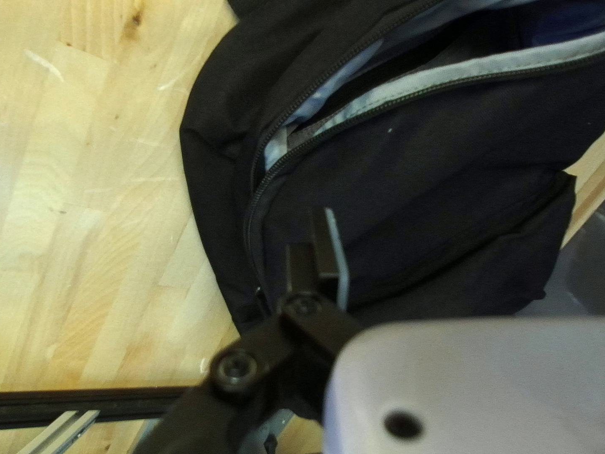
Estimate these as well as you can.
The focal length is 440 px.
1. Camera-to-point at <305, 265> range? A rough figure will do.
0.14m
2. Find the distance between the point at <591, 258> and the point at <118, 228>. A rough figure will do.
0.27m
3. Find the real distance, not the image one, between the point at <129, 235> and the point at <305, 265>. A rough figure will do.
0.21m
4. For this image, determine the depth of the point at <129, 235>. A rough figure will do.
0.31m
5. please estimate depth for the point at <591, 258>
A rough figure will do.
0.15m
